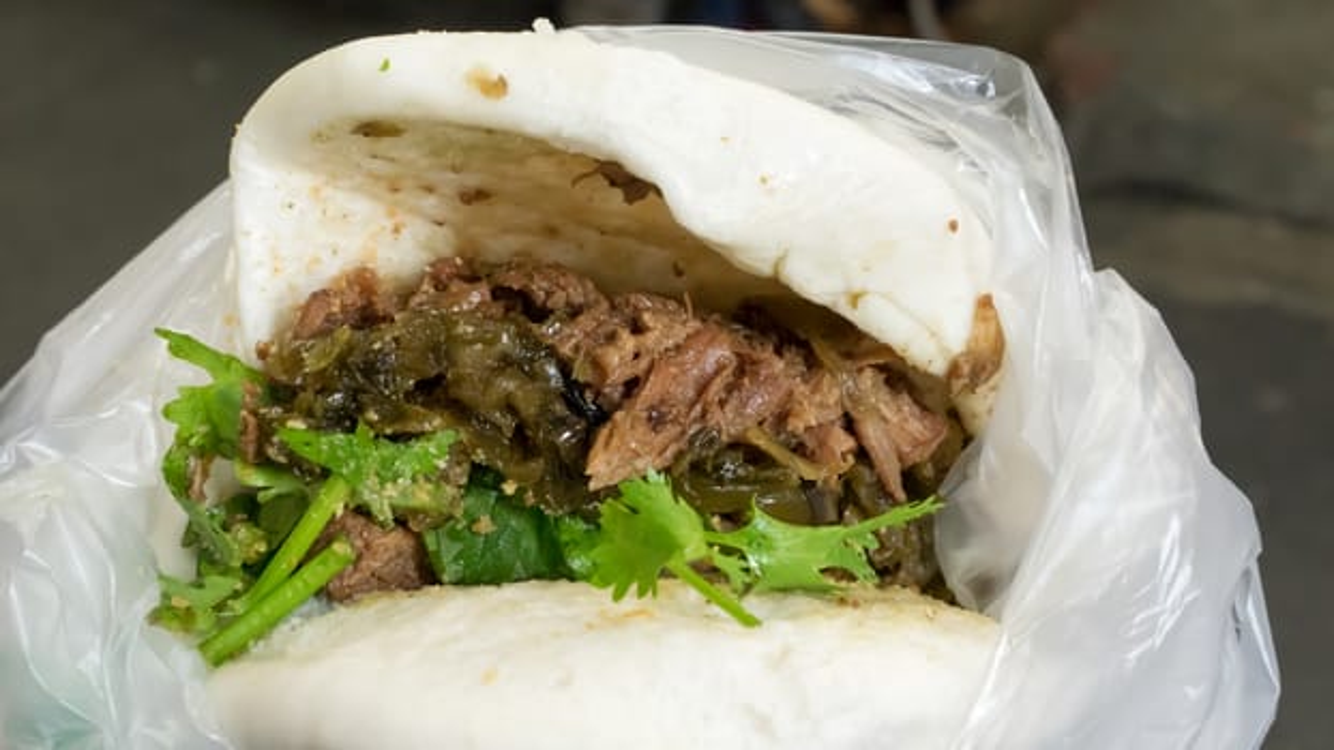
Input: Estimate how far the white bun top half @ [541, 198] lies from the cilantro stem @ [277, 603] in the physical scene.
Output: 6.4cm
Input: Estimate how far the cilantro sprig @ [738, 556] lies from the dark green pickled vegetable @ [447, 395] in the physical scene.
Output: 4.4cm
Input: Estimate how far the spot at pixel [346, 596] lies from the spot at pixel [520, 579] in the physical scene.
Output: 2.3cm
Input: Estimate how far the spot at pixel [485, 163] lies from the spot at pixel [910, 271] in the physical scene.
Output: 5.7cm
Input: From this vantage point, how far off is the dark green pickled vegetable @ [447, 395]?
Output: 28.8cm
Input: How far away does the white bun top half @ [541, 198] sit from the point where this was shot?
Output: 29.3cm
